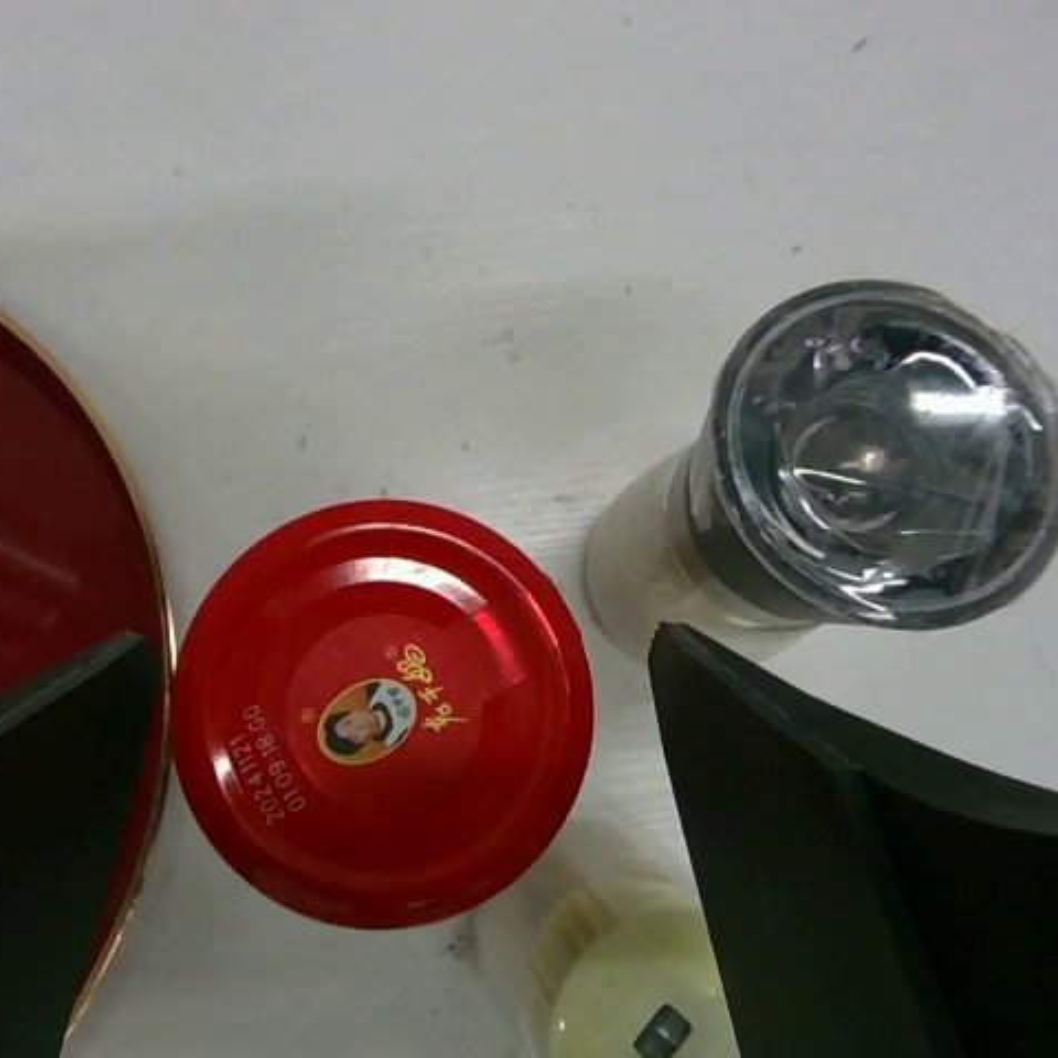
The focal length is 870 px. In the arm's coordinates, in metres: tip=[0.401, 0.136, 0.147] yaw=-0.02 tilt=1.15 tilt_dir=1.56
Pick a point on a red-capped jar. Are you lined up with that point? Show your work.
Red-capped jar: at (384, 706)
Going straight down, the gripper lands at: (400, 649)
Offset right in the picture ~ -0.001 m
Offset up in the picture ~ -0.011 m
Picture right, in the arm's axes = (cos(yaw), sin(yaw)) = (cos(-0.02), sin(-0.02)) = (1.000, -0.020)
Picture up, in the arm's axes = (-sin(yaw), cos(yaw)) = (0.020, 1.000)
Move = offset right * picture right + offset up * picture up = -0.001 * (1.000, -0.020) + (-0.011) * (0.020, 1.000) = (-0.001, -0.011) m
Target = tip + move = (0.401, 0.136) + (-0.001, -0.011) = (0.400, 0.125) m
Distance to move = sqrt((-0.001)**2 + (-0.011)**2) = 0.011 m
Lined up (within 0.02 m)? 0.011 < 0.02, so yes
